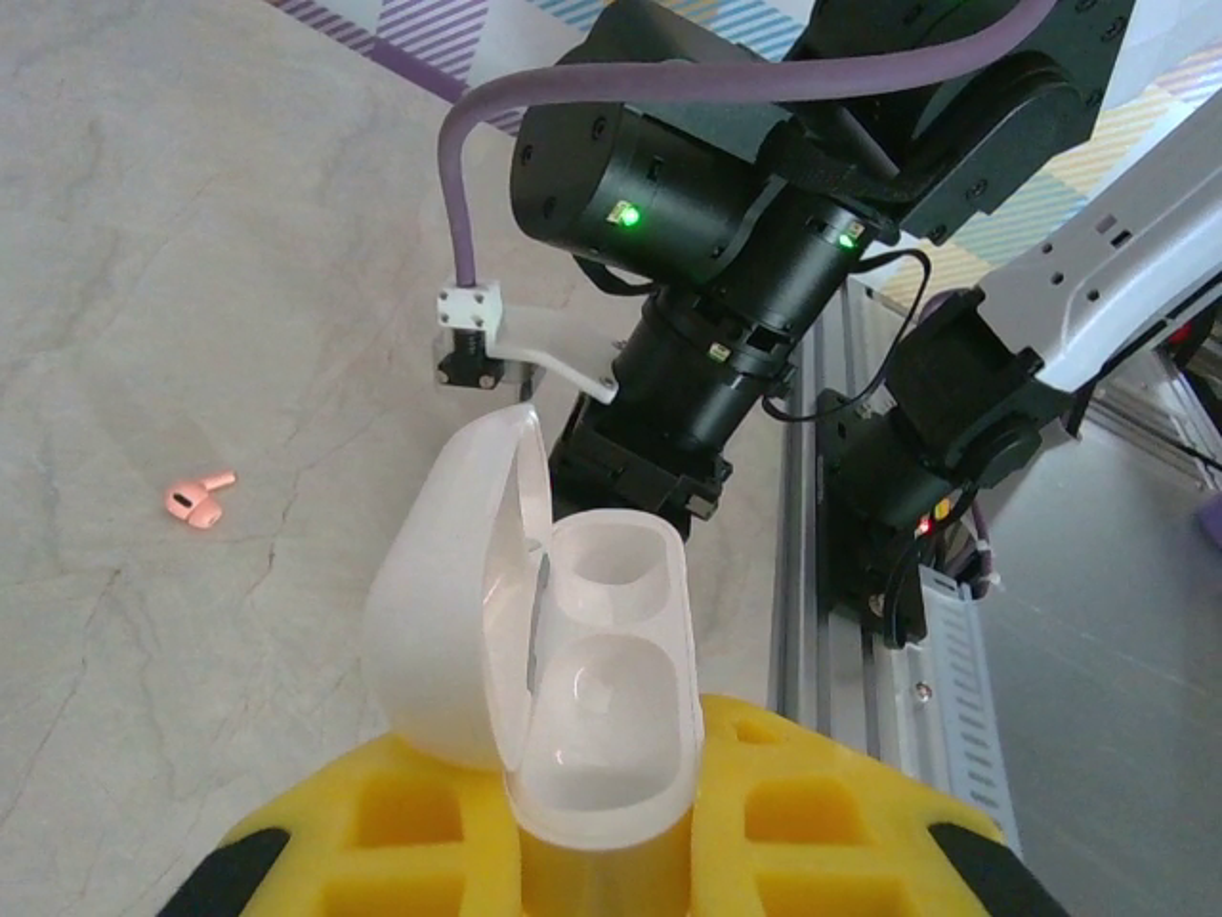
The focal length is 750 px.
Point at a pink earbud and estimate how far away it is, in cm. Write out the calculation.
Pixel: (188, 497)
Endpoints: (198, 479), (209, 528)
Span in pixels = sqrt((209 - 198)^2 + (528 - 479)^2) = 50 px
Physical span: about 2.0 cm
Distance from the camera = focal length * physical span / span in pixels = 750 * 2.0 / 50 = 30.0 cm
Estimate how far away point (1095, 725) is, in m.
0.457
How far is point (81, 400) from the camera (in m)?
0.314
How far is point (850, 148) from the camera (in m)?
0.220
